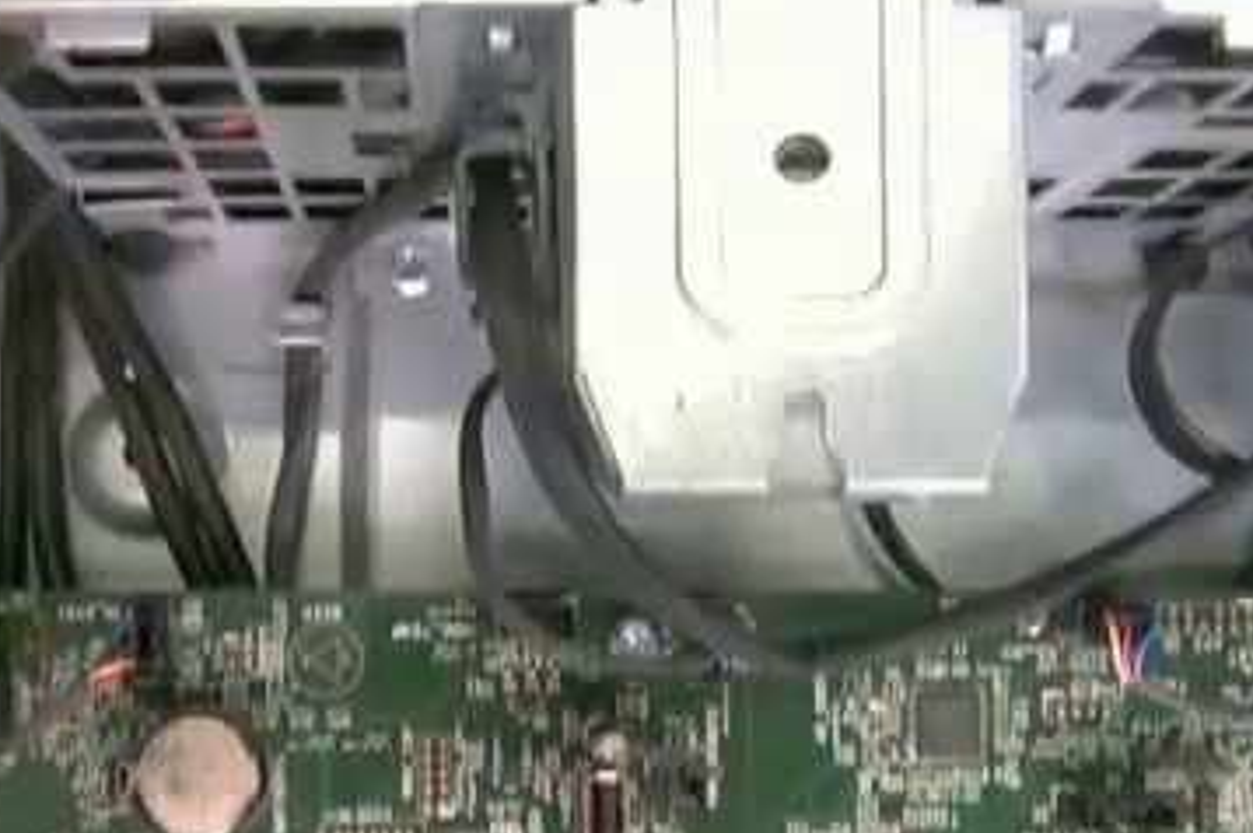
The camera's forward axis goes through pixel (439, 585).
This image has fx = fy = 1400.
(1) If the camera's axes are x forward, y right, z down, what are the coordinates of the metal drive cage relative to the camera, in m?
Solution: [0.147, 0.038, -0.042]
(2) Hey, could you tell me where the coin battery sits relative to the gripper camera? Give me x, y, z in m, with the axes defined as x forward, y right, z down.
Solution: [0.223, -0.039, 0.029]
